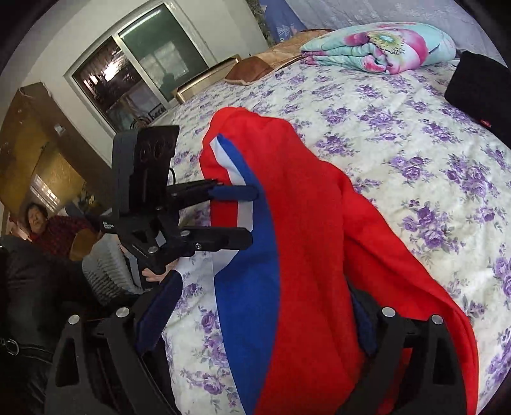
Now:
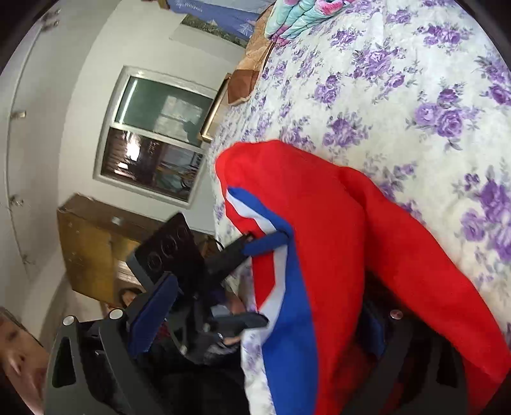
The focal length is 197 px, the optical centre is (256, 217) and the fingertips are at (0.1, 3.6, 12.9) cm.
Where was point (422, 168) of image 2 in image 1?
[385, 186]
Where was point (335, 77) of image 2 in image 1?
[345, 111]
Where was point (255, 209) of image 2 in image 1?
[235, 162]
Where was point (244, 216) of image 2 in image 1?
[220, 164]
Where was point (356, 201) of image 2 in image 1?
[338, 186]
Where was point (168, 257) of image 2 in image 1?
[154, 157]
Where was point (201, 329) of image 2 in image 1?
[176, 234]
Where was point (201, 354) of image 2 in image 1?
[166, 263]
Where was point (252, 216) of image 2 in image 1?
[227, 167]
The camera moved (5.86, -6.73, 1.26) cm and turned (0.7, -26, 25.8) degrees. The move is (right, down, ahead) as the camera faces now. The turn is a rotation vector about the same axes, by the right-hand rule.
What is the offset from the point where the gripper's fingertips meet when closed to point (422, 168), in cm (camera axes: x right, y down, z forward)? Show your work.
Same point in image 1: (385, 186)
Lens distortion: too large to triangulate
Depth ≈ 8.7 cm
Right of the camera ≈ 10.3 cm
Down from the camera ≈ -3.1 cm
Offset = (right, down, depth) - fingertips = (10.3, -3.1, 8.7) - (0.1, 3.6, 12.9) = (10.2, -6.7, -4.2) cm
Between the fingers? no
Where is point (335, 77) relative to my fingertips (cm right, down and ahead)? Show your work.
Same point in image 1: (345, 111)
Lens distortion: too large to triangulate
Depth ≈ 18.1 cm
Right of the camera ≈ 9.5 cm
Down from the camera ≈ -17.1 cm
Offset = (right, down, depth) - fingertips = (9.5, -17.1, 18.1) - (0.1, 3.6, 12.9) = (9.4, -20.7, 5.2) cm
Between the fingers? no
